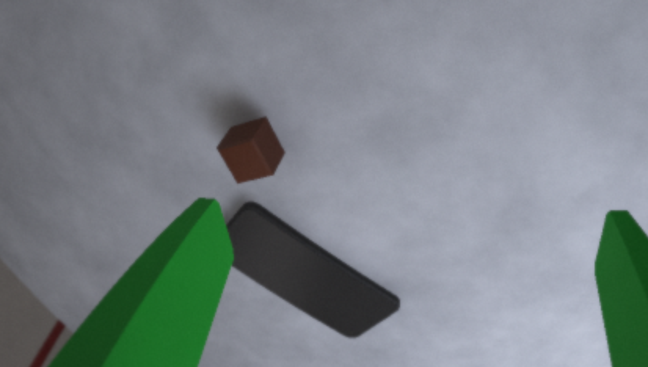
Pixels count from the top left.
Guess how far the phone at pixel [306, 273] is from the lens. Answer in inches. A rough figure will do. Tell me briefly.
The phone at pixel [306, 273] sits about 16 inches away.
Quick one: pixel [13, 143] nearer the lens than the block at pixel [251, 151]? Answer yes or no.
No
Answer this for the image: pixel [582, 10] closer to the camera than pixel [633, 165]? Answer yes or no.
Yes
